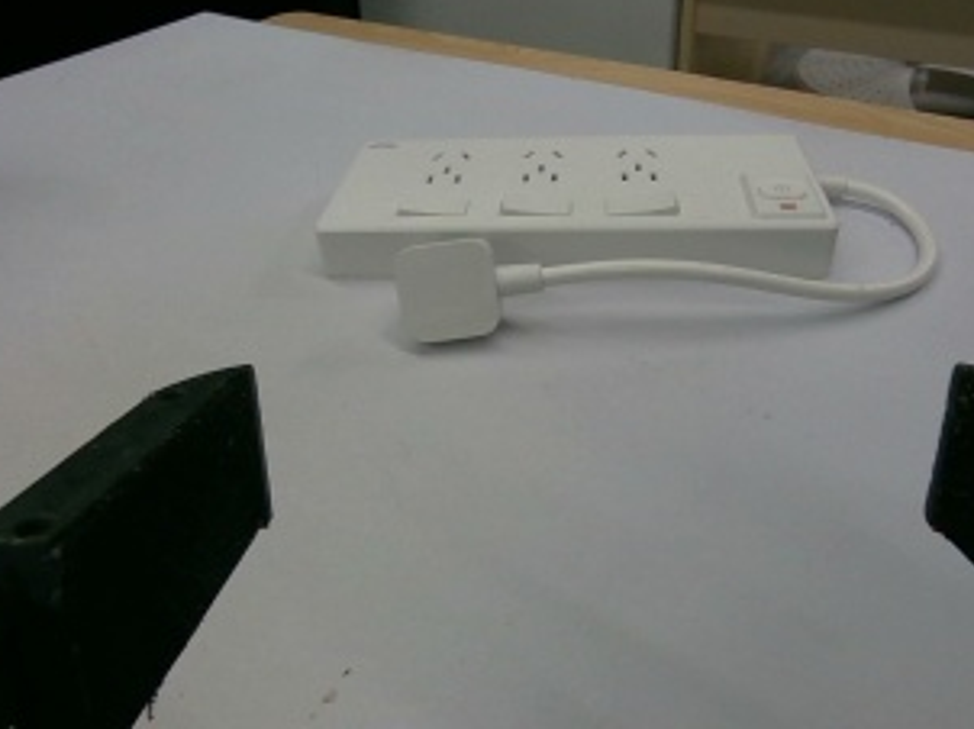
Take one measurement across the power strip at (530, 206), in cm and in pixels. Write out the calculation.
Physical size ≈ 21.0 cm
Opposite edges: (327, 206), (827, 206)
Size in the image = 827 - 327 = 500 px
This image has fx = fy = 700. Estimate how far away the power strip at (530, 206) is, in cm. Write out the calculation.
Depth = focal length × physical size / size in the image = 700 × 21.0 / 500 = 29.4 cm
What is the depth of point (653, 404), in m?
0.24
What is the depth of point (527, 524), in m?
0.20
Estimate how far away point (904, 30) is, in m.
1.28
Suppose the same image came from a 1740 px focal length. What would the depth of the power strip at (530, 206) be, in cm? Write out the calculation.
Depth = focal length × physical size / size in the image = 1740 × 21.0 / 500 = 73.1 cm
